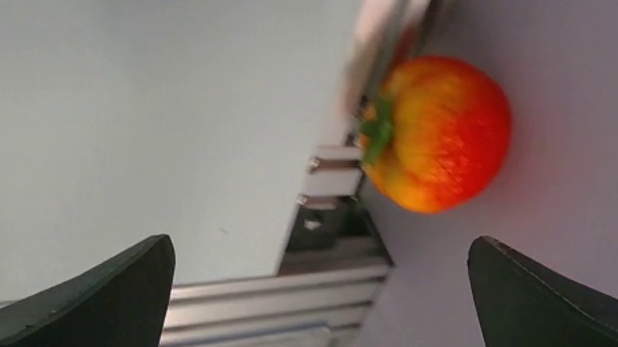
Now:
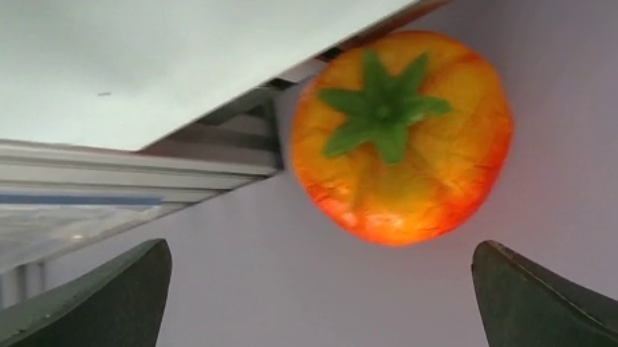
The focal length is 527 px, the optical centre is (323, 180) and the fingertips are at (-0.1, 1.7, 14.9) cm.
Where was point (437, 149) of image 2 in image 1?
[404, 152]
